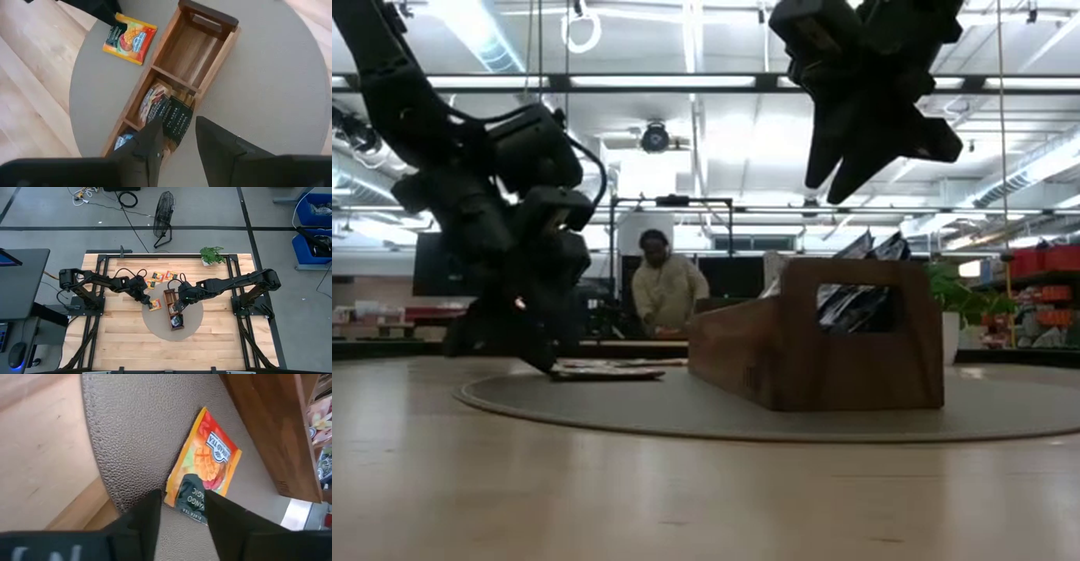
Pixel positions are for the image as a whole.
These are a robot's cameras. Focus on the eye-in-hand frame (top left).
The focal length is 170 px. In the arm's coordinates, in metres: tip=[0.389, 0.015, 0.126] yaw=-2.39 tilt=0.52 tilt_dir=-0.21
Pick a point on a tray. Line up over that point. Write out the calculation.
Tray: at (194, 52)
Spot straight below the gripper: (201, 112)
Error right in the picture ≈ -0.007 m
Error up in the picture ≈ 0.085 m
Picture right, in the arm's axes = (cos(yaw), sin(yaw)) = (cos(-2.39), sin(-2.39)) = (-0.731, -0.683)
Picture up, in the arm's axes = (-sin(yaw), cos(yaw)) = (0.683, -0.731)
Move = error right × picture right + error up × picture up = -0.007 × (-0.731, -0.683) + 0.085 × (0.683, -0.731) = (0.063, -0.057) m
Goal = tip + move = (0.389, 0.015) + (0.063, -0.057) = (0.452, -0.042) m
Distance to move = √(0.063² + (-0.057)²) = 0.085 m
Lined up already (within 0.02 m)? 0.085 ≥ 0.02, so no
